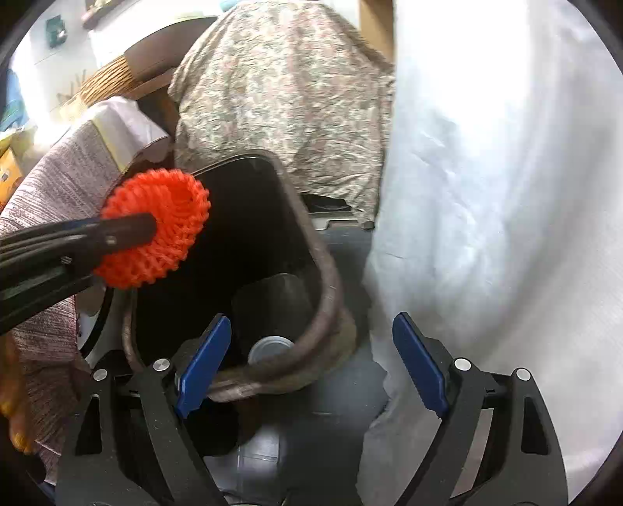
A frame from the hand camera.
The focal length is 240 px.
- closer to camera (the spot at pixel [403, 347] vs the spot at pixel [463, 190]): The spot at pixel [403, 347].
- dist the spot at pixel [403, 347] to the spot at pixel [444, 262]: 16 cm.
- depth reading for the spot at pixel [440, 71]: 14 cm.
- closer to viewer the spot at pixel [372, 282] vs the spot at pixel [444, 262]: The spot at pixel [444, 262].
